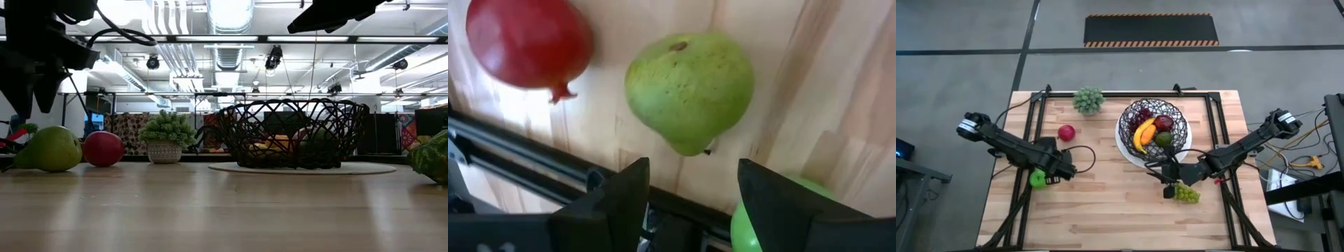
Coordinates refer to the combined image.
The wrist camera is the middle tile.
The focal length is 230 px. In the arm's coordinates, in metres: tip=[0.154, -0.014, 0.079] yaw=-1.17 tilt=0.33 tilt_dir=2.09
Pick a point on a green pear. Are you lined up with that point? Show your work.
Green pear: pixel (689, 91)
Going straight down, the gripper lands at: (703, 150)
Error right in the picture ≈ -0.007 m
Error up in the picture ≈ 0.035 m
Picture right, in the arm's axes = (cos(yaw), sin(yaw)) = (cos(-1.17), sin(-1.17)) = (0.390, -0.921)
Picture up, in the arm's axes = (-sin(yaw), cos(yaw)) = (0.921, 0.390)
Move = error right × picture right + error up × picture up = -0.007 × (0.390, -0.921) + 0.035 × (0.921, 0.390) = (0.030, 0.020) m
Target = tip + move = (0.154, -0.014) + (0.030, 0.020) = (0.184, 0.006) m
Length of the move = √(0.030² + 0.020²) = 0.036 m
Lined up (within 0.02 m)? 0.036 ≥ 0.02, so no
